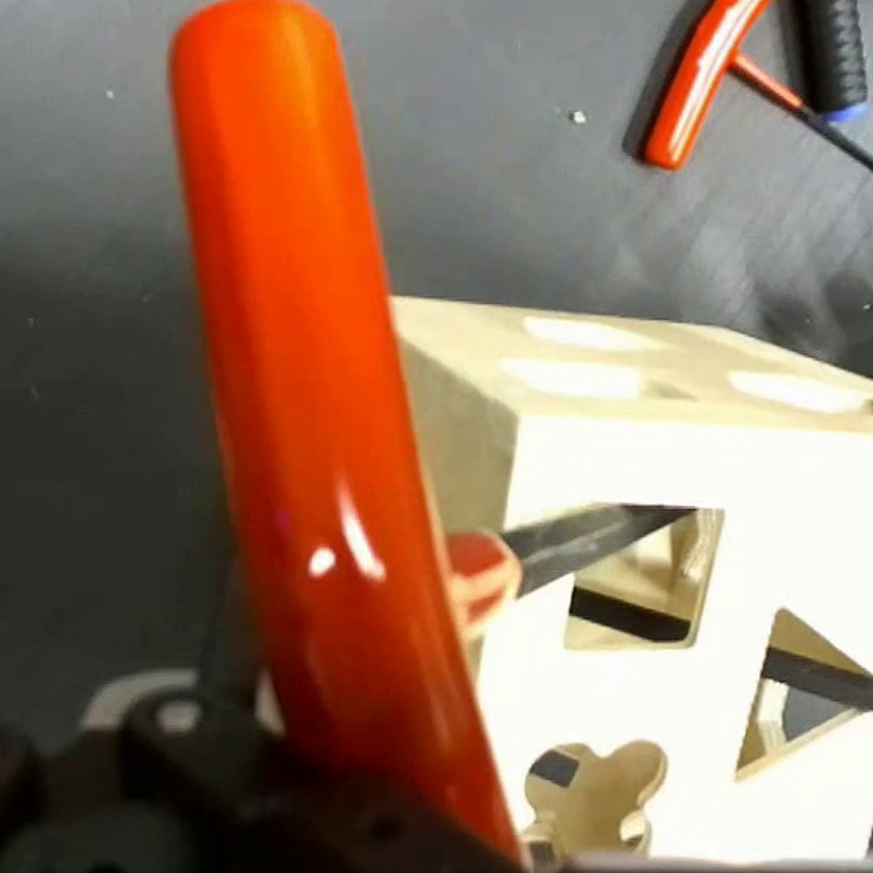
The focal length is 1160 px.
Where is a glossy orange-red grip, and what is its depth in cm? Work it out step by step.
Pixel: (336, 522)
Edge pixels: (224, 461), (410, 419)
Span in pixels = √((410 − 224)² + (461 − 419)²) = 191 px
True span ≈ 1.8 cm
Distance from the camera = focal length × true span / span in pixels = 1160 × 1.8 / 191 = 10.9 cm
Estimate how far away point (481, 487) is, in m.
0.238
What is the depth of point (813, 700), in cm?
29.1
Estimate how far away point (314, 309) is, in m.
0.110
